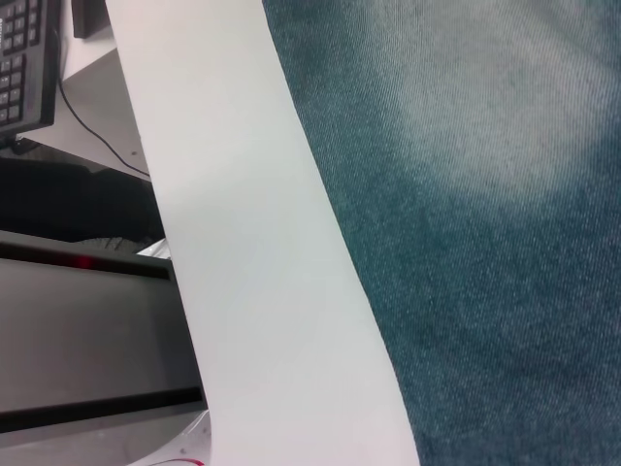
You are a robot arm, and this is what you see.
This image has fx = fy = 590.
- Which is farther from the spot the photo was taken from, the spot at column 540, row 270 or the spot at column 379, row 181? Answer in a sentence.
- For the spot at column 540, row 270 versus the spot at column 379, row 181, the deeper object is the spot at column 379, row 181.
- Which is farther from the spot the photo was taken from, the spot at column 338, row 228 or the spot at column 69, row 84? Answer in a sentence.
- For the spot at column 338, row 228 versus the spot at column 69, row 84, the deeper object is the spot at column 69, row 84.
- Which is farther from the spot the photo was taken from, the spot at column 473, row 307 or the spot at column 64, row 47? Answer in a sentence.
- For the spot at column 473, row 307 versus the spot at column 64, row 47, the deeper object is the spot at column 64, row 47.
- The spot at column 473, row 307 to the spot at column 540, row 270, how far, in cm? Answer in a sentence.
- The straight-line distance between the spot at column 473, row 307 and the spot at column 540, row 270 is 2.7 centimeters.
